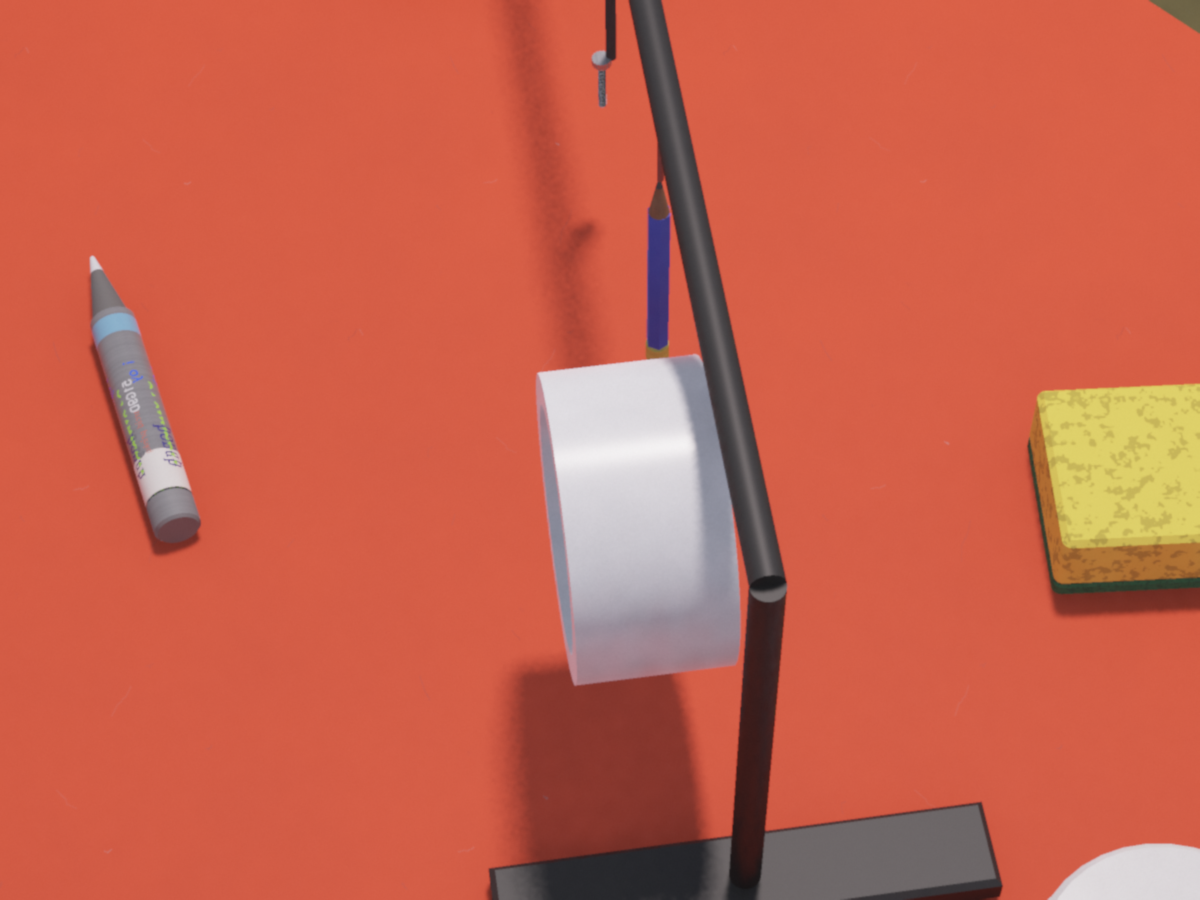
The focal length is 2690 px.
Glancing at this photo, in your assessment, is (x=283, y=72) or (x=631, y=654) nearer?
(x=631, y=654)

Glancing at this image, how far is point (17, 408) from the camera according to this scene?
0.97m

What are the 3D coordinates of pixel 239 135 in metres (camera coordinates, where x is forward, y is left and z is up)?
(1.042, 0.140, 0.122)

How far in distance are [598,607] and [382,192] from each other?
12.09 inches

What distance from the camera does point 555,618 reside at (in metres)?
0.92

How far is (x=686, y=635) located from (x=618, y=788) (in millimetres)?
120

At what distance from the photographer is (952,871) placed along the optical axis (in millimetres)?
849

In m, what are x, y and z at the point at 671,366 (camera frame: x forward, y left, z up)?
(0.792, -0.021, 0.025)

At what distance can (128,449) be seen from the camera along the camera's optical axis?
3.106 ft

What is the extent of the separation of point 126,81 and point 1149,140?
40.0 cm

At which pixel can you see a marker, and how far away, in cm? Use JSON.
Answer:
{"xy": [141, 414], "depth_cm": 94.7}

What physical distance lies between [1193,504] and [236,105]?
0.40 meters

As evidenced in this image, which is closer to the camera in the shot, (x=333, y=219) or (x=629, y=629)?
(x=629, y=629)

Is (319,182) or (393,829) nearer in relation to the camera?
(393,829)

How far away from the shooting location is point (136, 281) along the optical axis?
1001mm

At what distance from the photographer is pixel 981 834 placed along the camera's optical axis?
85.6 centimetres

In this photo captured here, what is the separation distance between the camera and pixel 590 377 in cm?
78.9

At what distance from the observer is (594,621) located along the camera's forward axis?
768 mm
